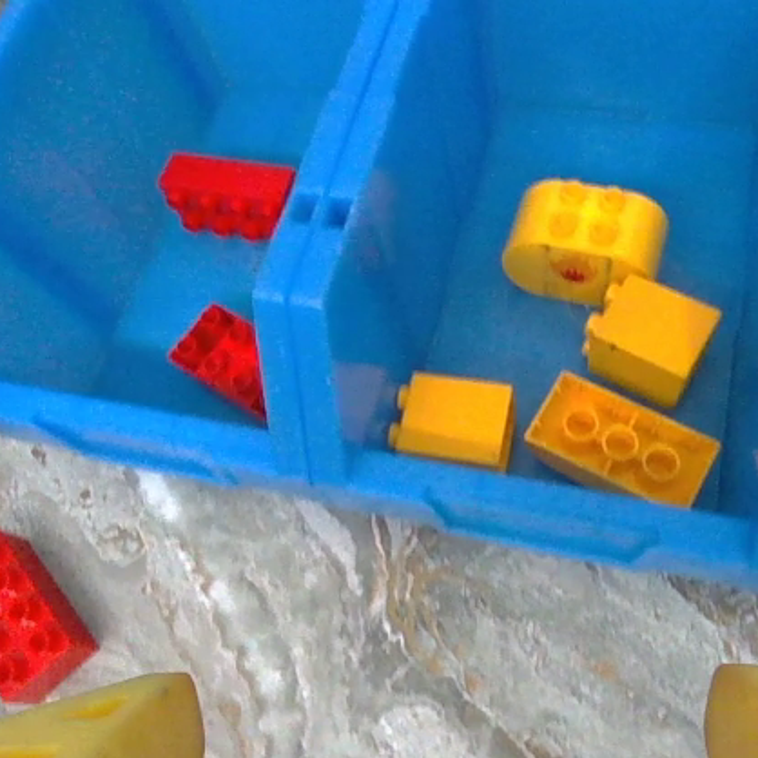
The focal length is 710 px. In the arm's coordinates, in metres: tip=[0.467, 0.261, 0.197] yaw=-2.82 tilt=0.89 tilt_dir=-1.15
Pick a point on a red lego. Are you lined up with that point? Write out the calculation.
Red lego: pixel (28, 635)
Spot straight below the gripper: (516, 744)
Gap right in the picture: about -0.181 m
Gap up in the picture: about 0.040 m
Picture right, in the arm's axes = (cos(yaw), sin(yaw)) = (cos(-2.82), sin(-2.82)) = (-0.949, -0.316)
Picture up, in the arm's axes = (-sin(yaw), cos(yaw)) = (0.316, -0.949)
Move = gap right * picture right + gap up * picture up = -0.181 * (-0.949, -0.316) + 0.040 * (0.316, -0.949) = (0.184, 0.019) m
Target = tip + move = (0.467, 0.261) + (0.184, 0.019) = (0.651, 0.280) m
Distance to move = sqrt(0.184^2 + 0.019^2) = 0.185 m
Lined up (within 0.02 m)? 0.185 >= 0.02, so no
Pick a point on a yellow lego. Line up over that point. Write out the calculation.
Yellow lego: pixel (608, 443)
Spot straight below the gripper: (516, 744)
Gap right in the picture: about 0.042 m
Gap up in the picture: about 0.101 m
Picture right, in the arm's axes = (cos(yaw), sin(yaw)) = (cos(-2.82), sin(-2.82)) = (-0.949, -0.316)
Picture up, in the arm's axes = (-sin(yaw), cos(yaw)) = (0.316, -0.949)
Move = gap right * picture right + gap up * picture up = 0.042 * (-0.949, -0.316) + 0.101 * (0.316, -0.949) = (-0.008, -0.109) m
Target = tip + move = (0.467, 0.261) + (-0.008, -0.109) = (0.459, 0.152) m
Distance to move = sqrt((-0.008)^2 + (-0.109)^2) = 0.109 m
Lined up before moving (within 0.02 m)? 0.109 >= 0.02, so no
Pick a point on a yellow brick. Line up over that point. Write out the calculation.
Yellow brick: pixel (457, 417)
Spot straight below the gripper: (516, 744)
Gap right in the picture: about -0.013 m
Gap up in the picture: about 0.110 m
Picture right, in the arm's axes = (cos(yaw), sin(yaw)) = (cos(-2.82), sin(-2.82)) = (-0.949, -0.316)
Picture up, in the arm's axes = (-sin(yaw), cos(yaw)) = (0.316, -0.949)
Move = gap right * picture right + gap up * picture up = -0.013 * (-0.949, -0.316) + 0.110 * (0.316, -0.949) = (0.047, -0.100) m
Target = tip + move = (0.467, 0.261) + (0.047, -0.100) = (0.514, 0.161) m
Distance to move = sqrt(0.047^2 + (-0.100)^2) = 0.110 m
Lined up before moving (within 0.02 m)? 0.110 >= 0.02, so no
